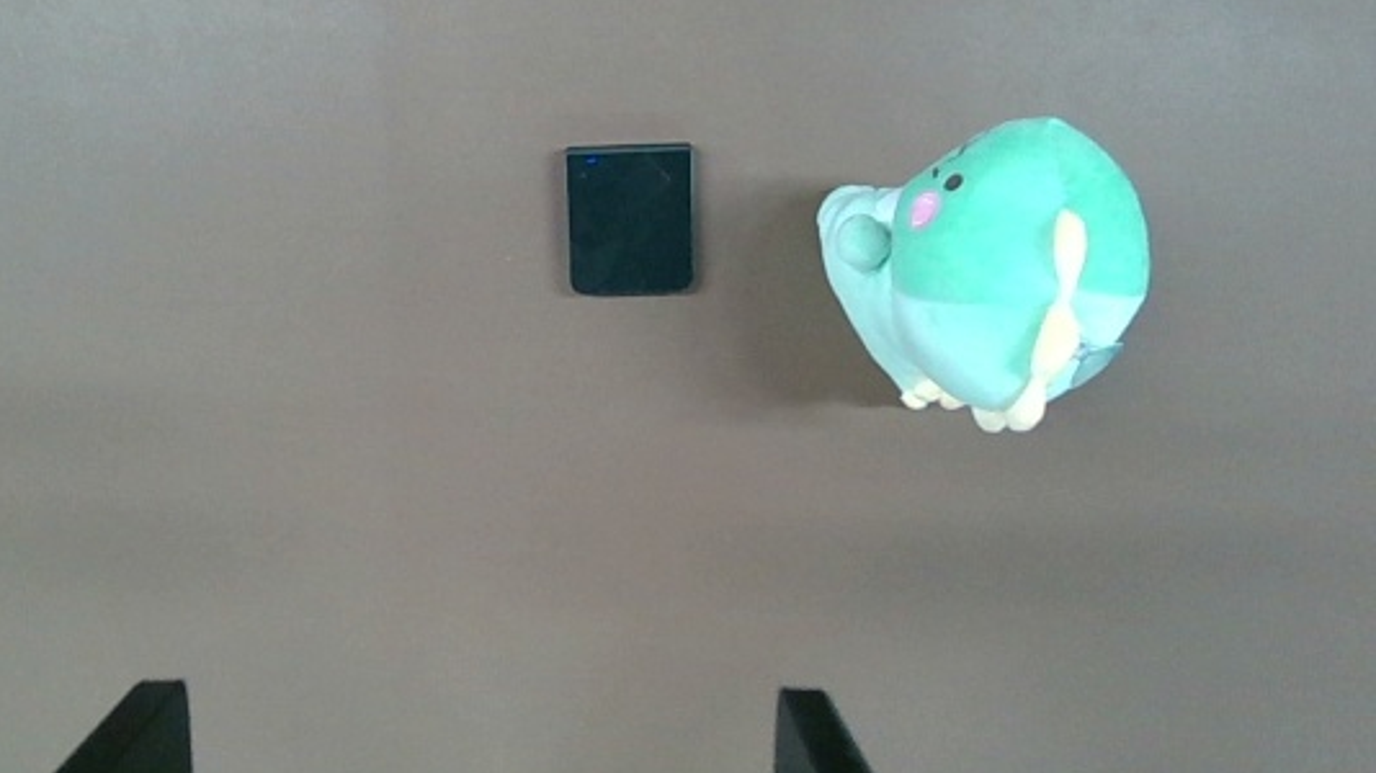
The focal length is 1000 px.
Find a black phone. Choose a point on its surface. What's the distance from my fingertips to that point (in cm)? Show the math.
Where the fingertips would meet: pixel (492, 712), depth ≈ 16.4 cm
Black phone: pixel (630, 189), depth ≈ 56.8 cm
Forward = object depth - fingertip depth = 56.8 - 16.4 = 40.4 cm
Right of the fingertips ≈ 5.2 cm
Down from the fingertips ≈ -15.1 cm
Total distance = √(forward² + right² + down²) = √(40.4² + 5.2² + (-15.1)²) = 43.4 cm
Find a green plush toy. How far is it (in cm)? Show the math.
Position in the image: (990, 279)
Edge pixels: (951, 156), (1047, 401)
Span in pixels = √((1047 - 951)² + (401 - 156)²) = 263 px
Physical span ≈ 11.0 cm
Distance from the camera = focal length × physical span / span in pixels = 1000 × 11.0 / 263 = 41.8 cm
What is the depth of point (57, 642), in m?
0.66
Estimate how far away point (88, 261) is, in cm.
60.3
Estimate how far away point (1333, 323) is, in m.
0.57
